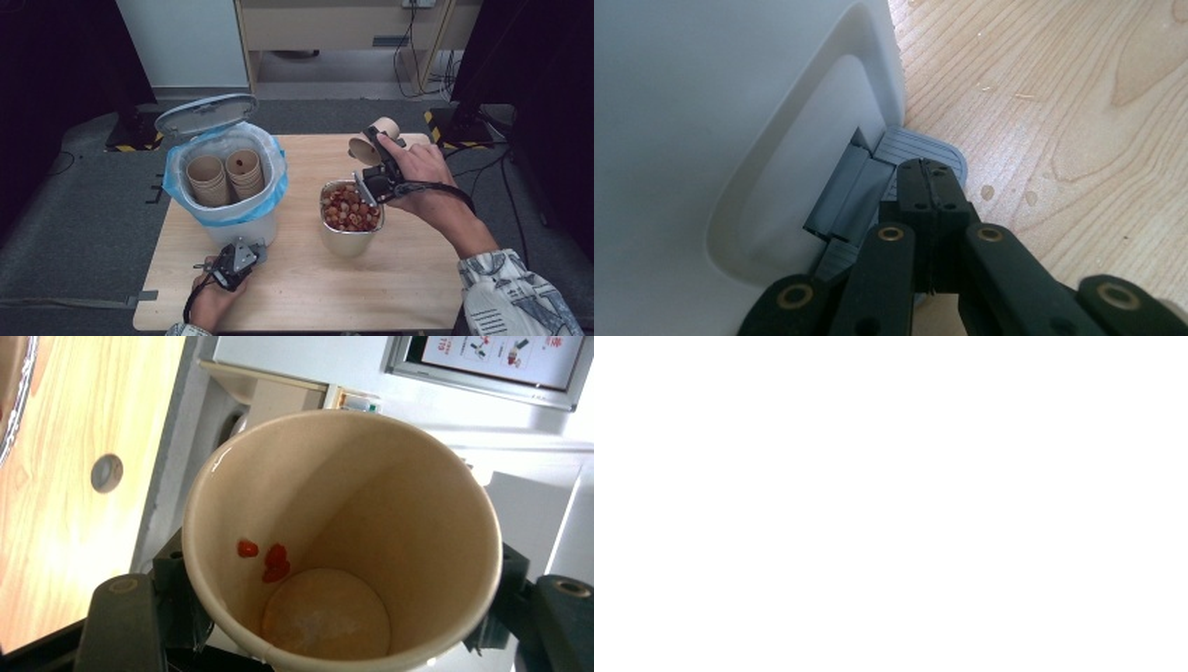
In this photo, of the pinched paper cup at (344, 539) and point (563, 533), the more distant one is point (563, 533).
Point (301, 452) and the pinched paper cup at (344, 539) sit about 0.057 m from each other.
The range from the camera to point (352, 531) is 0.137 m.
As the crow flies, point (35, 500) to point (563, 533) is 2.152 m.
